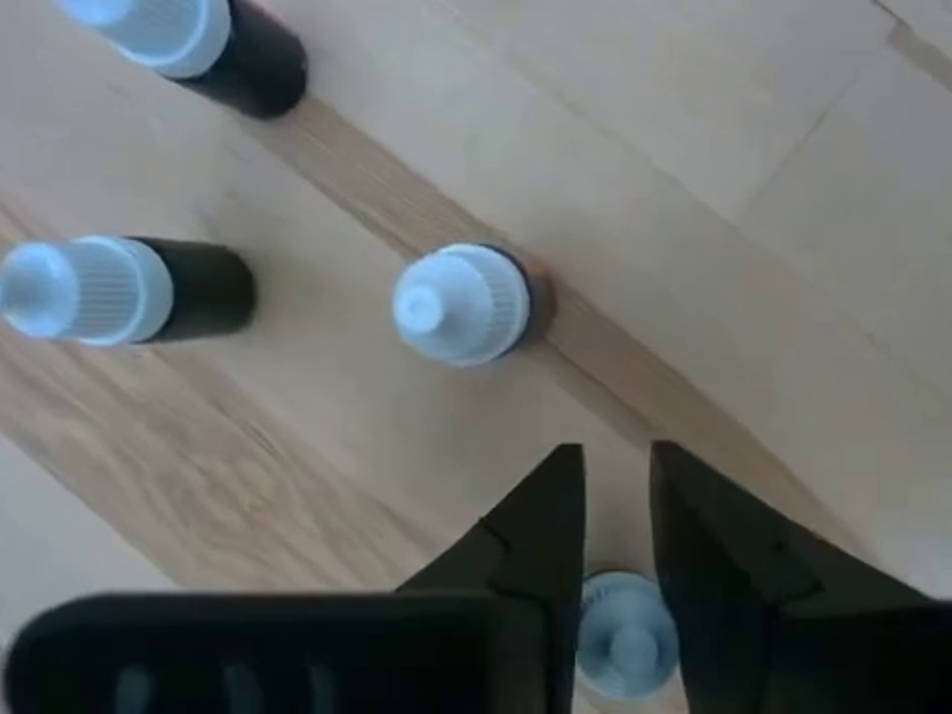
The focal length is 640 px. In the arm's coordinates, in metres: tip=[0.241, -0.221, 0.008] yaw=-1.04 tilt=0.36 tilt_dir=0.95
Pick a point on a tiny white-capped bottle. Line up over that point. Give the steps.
Tiny white-capped bottle: pixel (621, 633)
Spot straight below the gripper: (629, 459)
Error right in the image ≈ 0.001 m
Error up in the image ≈ -0.016 m
Image right, in the arm's axes = (cos(yaw), sin(yaw)) = (cos(-1.04), sin(-1.04)) = (0.506, -0.862)
Image up, in the arm's axes = (-sin(yaw), cos(yaw)) = (0.862, 0.506)
Move = error right × image right + error up × image up = 0.001 × (0.506, -0.862) + (-0.016) × (0.862, 0.506) = (-0.013, -0.009) m
New position = tip + move = (0.241, -0.221) + (-0.013, -0.009) = (0.228, -0.230) m
Length of the move = √((-0.013)² + (-0.009)²) = 0.016 m
Lined up to begin with (within 0.02 m)? 0.016 < 0.02, so yes
